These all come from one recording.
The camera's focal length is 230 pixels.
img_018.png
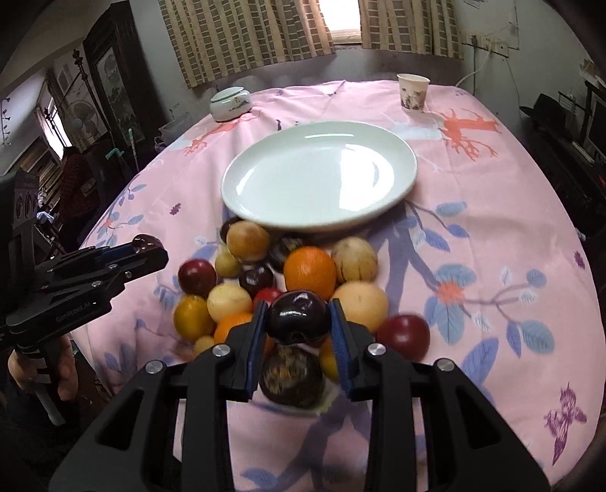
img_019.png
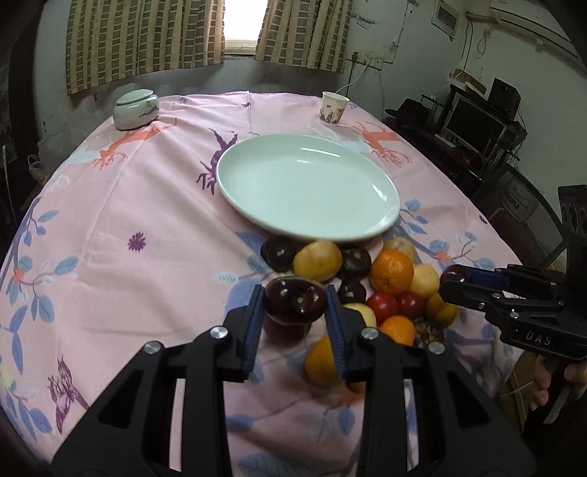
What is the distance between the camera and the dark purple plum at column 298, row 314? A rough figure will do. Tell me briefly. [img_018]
I'd say 11 cm.

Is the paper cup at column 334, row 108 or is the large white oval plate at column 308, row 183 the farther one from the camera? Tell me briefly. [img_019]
The paper cup.

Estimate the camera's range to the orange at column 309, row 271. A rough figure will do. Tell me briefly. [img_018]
About 17 cm from the camera.

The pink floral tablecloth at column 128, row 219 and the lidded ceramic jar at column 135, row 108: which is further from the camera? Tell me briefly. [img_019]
The lidded ceramic jar sits farther back.

